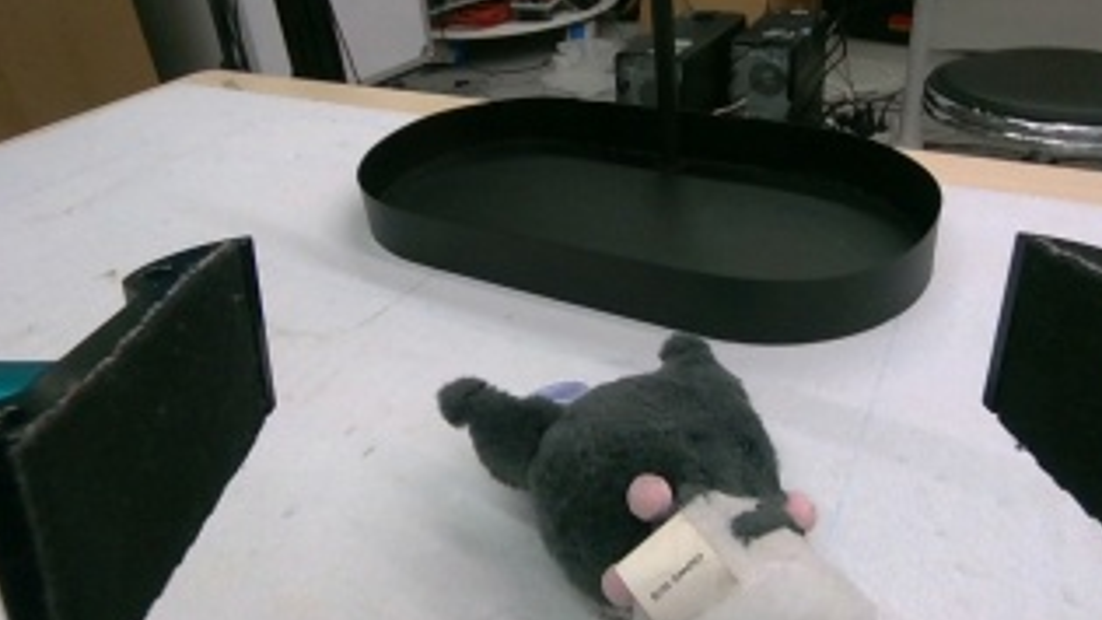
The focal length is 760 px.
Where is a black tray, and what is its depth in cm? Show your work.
Location: (760, 243)
Opposite edges: (363, 176), (931, 257)
Size in pixels = √((931 − 363)² + (257 − 176)²) = 574 px
Physical size ≈ 28.5 cm
Depth = focal length × physical size ÷ size in pixels = 760 × 28.5 ÷ 574 = 37.7 cm
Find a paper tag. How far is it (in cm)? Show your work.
Location: (676, 576)
Opposite edges: (639, 605), (709, 547)
Size in pixels = √((709 − 639)² + (605 − 547)²) = 91 px
Physical size ≈ 1.7 cm
Depth = focal length × physical size ÷ size in pixels = 760 × 1.7 ÷ 91 = 14.2 cm
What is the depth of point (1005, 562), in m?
0.203
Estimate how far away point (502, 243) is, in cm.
33.9
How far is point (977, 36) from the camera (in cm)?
164.7
